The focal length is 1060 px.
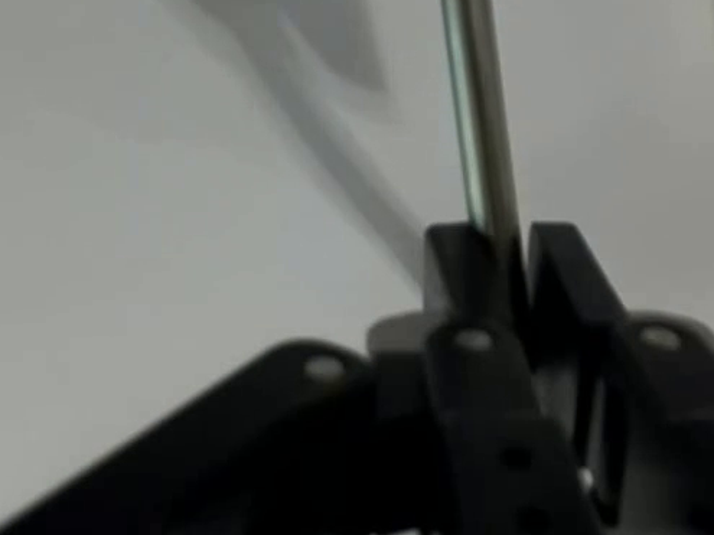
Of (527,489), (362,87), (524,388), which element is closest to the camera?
(527,489)

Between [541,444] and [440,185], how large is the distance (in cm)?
16.4

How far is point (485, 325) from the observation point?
132 mm

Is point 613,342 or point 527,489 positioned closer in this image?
point 527,489

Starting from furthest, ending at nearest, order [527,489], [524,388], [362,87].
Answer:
[362,87] > [524,388] > [527,489]

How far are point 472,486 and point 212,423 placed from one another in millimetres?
30

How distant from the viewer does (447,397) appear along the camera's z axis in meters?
0.116

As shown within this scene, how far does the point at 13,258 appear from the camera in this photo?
26.3cm

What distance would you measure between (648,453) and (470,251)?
50 mm

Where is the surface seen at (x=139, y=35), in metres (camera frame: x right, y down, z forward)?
(-0.053, -0.056, 0.250)

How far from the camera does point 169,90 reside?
255mm

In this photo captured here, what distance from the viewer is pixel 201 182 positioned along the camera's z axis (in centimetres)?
26.2

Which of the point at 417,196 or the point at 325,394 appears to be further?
the point at 417,196

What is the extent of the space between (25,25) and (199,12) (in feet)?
0.139

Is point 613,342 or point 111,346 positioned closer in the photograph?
point 613,342

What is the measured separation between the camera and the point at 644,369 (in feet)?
0.403

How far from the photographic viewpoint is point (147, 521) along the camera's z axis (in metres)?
0.096

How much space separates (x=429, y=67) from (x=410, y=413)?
143 mm

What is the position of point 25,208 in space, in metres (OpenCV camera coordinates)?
(-0.083, -0.015, 0.261)

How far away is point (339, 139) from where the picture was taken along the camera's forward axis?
0.849ft

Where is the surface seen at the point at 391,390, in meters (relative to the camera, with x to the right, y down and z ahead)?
(0.004, 0.014, 0.127)

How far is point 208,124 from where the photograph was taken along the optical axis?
258mm

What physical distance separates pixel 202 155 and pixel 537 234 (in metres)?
0.119
